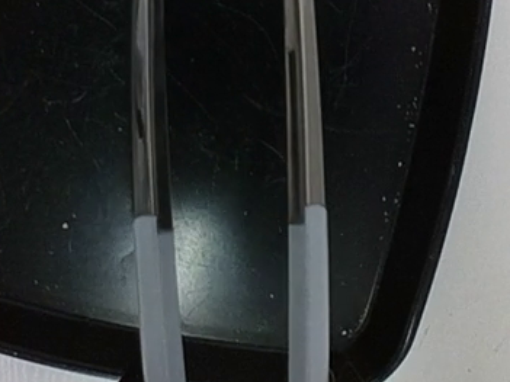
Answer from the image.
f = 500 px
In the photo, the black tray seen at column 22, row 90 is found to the left of the gripper.
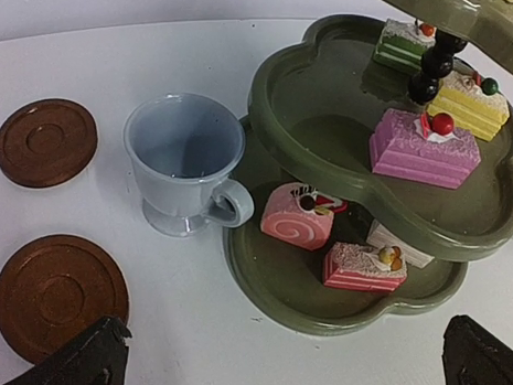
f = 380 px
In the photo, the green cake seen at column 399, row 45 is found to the right of the gripper.
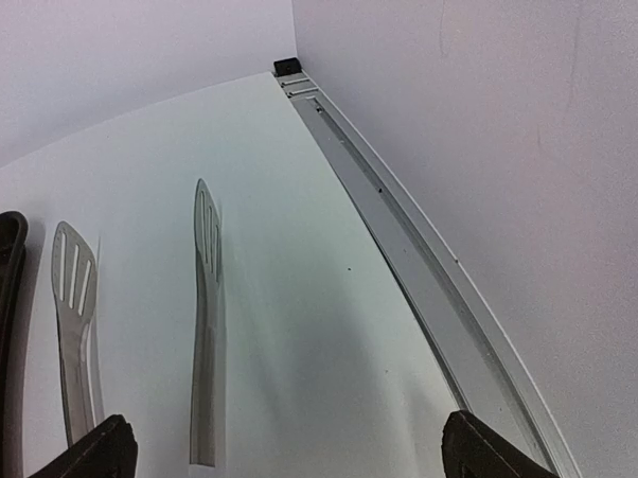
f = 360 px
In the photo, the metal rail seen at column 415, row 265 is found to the right of the gripper.
